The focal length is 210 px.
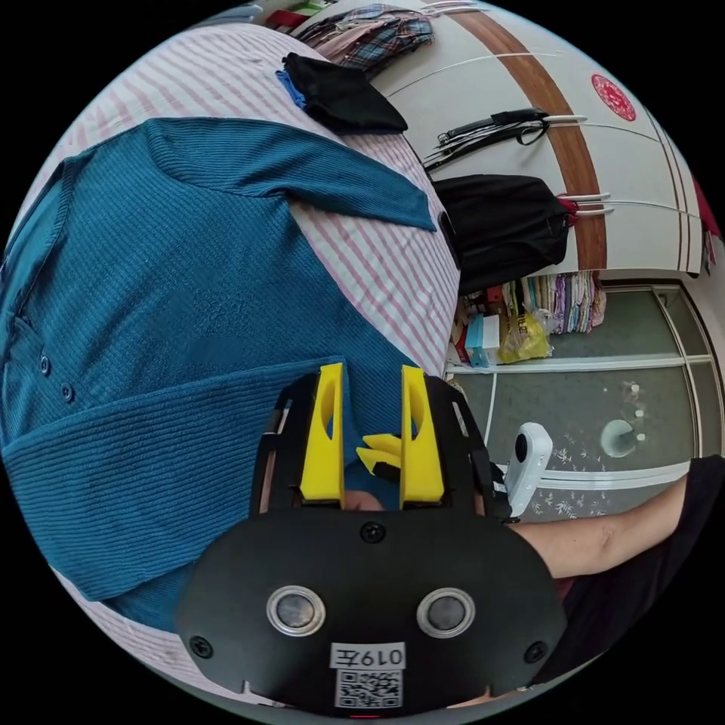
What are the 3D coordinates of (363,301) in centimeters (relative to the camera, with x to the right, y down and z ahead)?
(-0.3, -7.1, 22.9)

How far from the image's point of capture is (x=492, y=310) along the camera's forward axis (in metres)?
1.614

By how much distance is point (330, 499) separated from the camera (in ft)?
0.200

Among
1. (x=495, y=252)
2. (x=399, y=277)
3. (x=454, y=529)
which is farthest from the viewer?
(x=495, y=252)

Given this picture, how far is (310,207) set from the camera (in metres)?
0.170

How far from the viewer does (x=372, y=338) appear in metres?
0.229

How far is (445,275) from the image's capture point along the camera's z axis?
0.430m

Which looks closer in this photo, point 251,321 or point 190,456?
point 190,456

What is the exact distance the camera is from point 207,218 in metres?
0.101

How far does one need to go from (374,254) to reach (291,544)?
280 millimetres

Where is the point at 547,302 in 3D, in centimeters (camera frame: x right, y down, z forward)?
(138.1, -48.6, 122.2)

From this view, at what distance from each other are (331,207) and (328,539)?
0.260 m

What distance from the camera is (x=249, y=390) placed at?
0.441 feet

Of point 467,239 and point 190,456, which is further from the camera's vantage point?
point 467,239

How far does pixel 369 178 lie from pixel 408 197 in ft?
0.399

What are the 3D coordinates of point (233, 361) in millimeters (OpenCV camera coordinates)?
(-89, -3, 127)

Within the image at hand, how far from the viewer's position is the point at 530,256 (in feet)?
2.940

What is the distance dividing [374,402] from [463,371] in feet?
6.407

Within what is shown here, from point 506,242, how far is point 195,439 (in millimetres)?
1407

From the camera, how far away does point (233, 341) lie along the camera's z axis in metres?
0.127

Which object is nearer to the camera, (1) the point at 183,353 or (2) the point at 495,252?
(1) the point at 183,353

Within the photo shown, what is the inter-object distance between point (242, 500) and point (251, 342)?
0.115m

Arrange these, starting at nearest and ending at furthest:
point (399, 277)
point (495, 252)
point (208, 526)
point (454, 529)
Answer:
1. point (454, 529)
2. point (208, 526)
3. point (399, 277)
4. point (495, 252)
